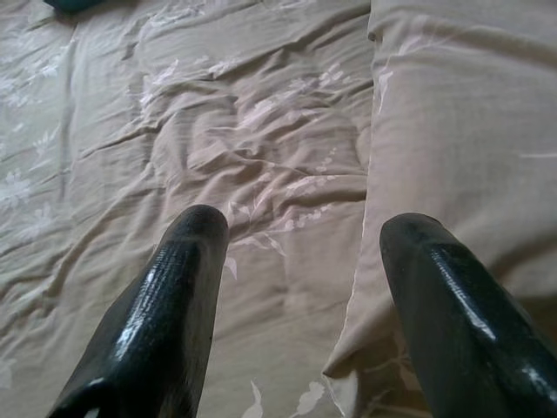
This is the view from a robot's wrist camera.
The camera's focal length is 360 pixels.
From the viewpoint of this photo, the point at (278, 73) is 57.7 cm away.
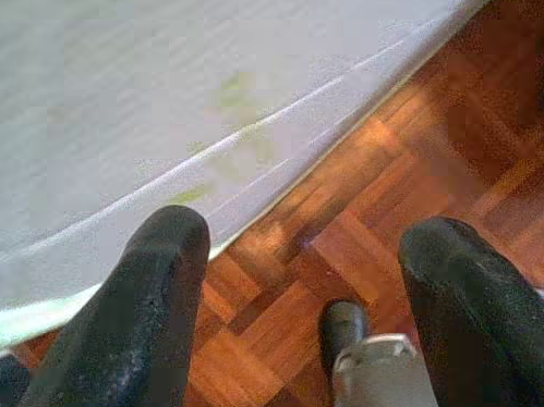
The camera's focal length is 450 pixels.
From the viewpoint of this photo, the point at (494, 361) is 6.4 cm away.
